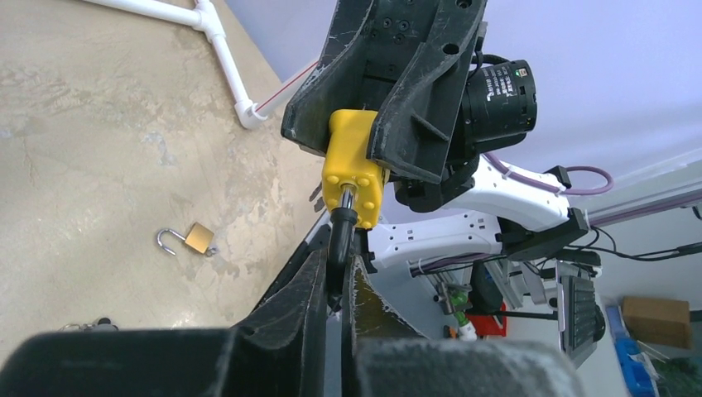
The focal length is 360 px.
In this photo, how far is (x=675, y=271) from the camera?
233.9cm

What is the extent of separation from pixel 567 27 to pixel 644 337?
2.77m

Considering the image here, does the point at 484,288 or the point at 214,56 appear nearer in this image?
the point at 214,56

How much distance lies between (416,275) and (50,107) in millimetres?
789

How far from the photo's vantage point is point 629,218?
0.67 metres

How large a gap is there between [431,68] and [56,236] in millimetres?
433

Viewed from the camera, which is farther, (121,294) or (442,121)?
(121,294)

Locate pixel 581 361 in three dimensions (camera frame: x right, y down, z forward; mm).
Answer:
(444, 315, 695)

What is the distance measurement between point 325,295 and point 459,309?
959 millimetres

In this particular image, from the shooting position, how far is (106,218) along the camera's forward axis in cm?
42.5

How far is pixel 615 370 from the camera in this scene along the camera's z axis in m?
2.30

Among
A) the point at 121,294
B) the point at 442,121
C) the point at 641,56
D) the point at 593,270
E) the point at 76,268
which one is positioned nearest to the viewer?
the point at 442,121

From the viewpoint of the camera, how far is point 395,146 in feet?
0.45

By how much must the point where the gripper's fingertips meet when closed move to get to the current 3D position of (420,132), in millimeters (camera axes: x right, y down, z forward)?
(39, -58, 25)

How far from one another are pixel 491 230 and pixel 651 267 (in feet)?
8.58

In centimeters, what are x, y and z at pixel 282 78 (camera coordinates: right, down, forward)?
(-16.7, -27.9, 80.0)

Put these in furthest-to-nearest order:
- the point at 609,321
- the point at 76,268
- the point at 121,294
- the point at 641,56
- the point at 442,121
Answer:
the point at 609,321, the point at 641,56, the point at 121,294, the point at 76,268, the point at 442,121

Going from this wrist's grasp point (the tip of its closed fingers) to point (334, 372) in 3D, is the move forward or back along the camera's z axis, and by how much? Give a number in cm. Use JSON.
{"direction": "back", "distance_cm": 10.2}

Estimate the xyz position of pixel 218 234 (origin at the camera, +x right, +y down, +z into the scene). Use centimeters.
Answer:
(-20.8, 5.0, 53.7)

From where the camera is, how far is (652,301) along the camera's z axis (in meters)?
2.50

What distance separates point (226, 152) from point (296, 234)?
0.626ft

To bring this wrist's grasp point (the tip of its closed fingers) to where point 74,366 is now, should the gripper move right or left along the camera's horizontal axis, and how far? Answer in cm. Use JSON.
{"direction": "left", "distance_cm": 1.7}

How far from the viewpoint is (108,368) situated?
0.101 ft

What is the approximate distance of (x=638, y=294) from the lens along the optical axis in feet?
8.34

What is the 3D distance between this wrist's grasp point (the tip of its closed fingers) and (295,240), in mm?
520

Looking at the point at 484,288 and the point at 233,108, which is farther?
the point at 484,288

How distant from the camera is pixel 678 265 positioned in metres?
2.31
